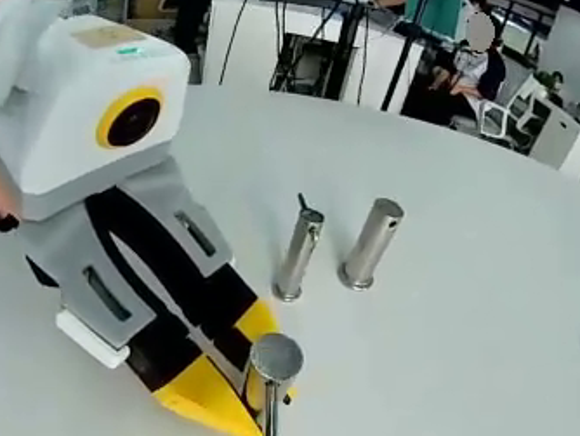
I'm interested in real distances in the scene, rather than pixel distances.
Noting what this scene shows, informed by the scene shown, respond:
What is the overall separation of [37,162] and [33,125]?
1.2 cm

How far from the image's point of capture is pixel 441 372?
211mm

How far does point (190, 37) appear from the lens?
126.37 inches

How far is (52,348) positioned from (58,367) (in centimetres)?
1.3

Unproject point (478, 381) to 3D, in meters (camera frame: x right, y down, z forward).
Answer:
(0.133, 0.104, 0.211)

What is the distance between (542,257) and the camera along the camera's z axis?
370mm

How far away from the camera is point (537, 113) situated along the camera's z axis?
2.875 m

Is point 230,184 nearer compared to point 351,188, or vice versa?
point 230,184

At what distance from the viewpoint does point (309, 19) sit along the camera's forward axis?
1.853m

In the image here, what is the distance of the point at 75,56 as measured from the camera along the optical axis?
9.0 cm

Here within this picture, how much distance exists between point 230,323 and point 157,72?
105mm

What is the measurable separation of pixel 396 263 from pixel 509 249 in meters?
0.177

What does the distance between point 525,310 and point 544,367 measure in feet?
0.203

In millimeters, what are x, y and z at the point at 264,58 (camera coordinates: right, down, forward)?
(-118, -902, 1926)

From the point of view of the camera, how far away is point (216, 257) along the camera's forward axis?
0.537 feet

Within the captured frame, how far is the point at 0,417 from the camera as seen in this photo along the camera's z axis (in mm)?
121

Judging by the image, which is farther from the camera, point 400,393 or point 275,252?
point 275,252

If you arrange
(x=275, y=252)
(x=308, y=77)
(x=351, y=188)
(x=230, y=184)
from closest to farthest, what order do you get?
(x=275, y=252) < (x=230, y=184) < (x=351, y=188) < (x=308, y=77)

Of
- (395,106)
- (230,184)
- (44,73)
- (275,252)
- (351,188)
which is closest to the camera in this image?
(44,73)

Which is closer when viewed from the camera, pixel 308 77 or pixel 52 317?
pixel 52 317

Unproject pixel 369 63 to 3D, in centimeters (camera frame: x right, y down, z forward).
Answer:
(44.7, -86.9, 189.5)

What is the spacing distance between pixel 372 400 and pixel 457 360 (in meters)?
0.079

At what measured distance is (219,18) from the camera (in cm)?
175.9
